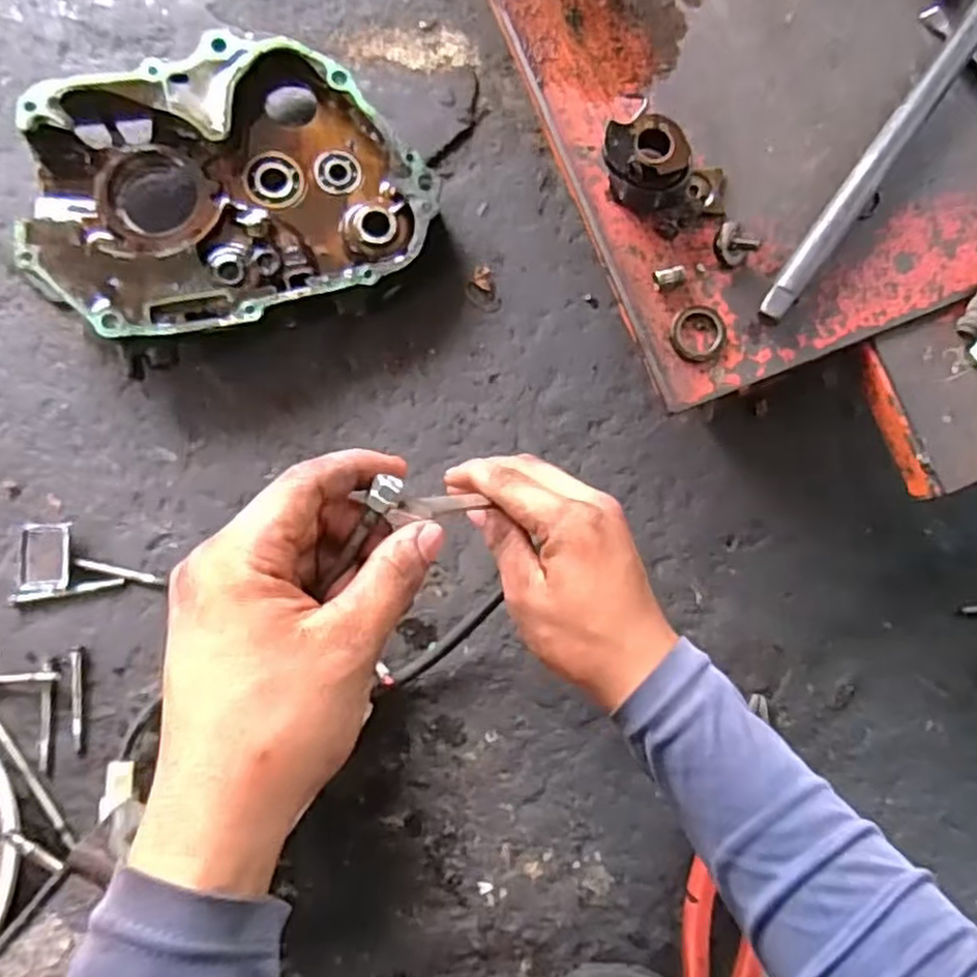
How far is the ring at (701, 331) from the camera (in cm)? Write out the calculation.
Edge pixels: (668, 335), (727, 335)
True size ≈ 2.8 cm
Size in pixels = 727 - 668 = 59 px
Focal length ≈ 740 px
Depth = focal length · true size / size in pixels = 740 · 2.8 / 59 = 35.1 cm
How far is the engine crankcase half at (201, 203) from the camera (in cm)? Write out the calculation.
Edge pixels: (15, 267), (391, 130)
True size ≈ 26.3 cm
Size in pixels = √((391 - 15)² + (267 - 130)²) = 400 px
Depth = focal length · true size / size in pixels = 740 · 26.3 / 400 = 48.7 cm
